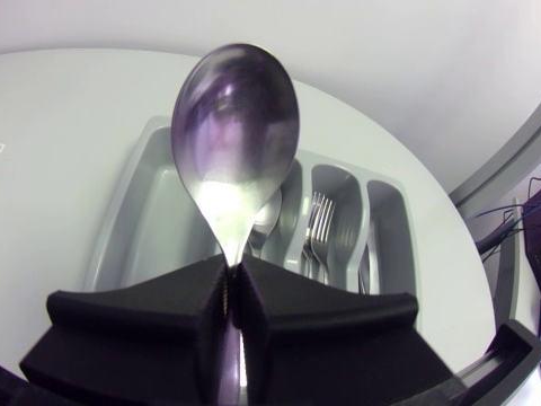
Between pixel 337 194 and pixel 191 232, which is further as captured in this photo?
pixel 337 194

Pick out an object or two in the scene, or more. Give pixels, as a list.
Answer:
- spoon (232, 118)

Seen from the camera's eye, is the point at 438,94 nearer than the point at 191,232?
No

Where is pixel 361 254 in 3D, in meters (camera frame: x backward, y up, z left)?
(-0.237, -0.050, -0.089)

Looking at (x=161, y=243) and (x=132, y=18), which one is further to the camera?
(x=132, y=18)

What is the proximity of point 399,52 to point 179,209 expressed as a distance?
0.475 meters

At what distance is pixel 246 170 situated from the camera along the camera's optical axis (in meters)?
0.084

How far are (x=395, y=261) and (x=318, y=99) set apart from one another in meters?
0.295

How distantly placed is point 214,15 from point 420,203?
45.6 centimetres

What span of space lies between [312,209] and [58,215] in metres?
0.260

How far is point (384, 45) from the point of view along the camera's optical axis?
0.378 meters

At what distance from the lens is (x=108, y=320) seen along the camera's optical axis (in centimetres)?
3.6

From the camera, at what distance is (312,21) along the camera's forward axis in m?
0.349

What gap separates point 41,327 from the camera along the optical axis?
5.22 inches

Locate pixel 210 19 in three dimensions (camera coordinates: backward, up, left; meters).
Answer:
(-0.338, 0.304, 0.091)

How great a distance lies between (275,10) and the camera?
332 mm

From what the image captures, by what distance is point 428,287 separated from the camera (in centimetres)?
29.1

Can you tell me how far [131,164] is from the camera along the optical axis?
0.592 ft
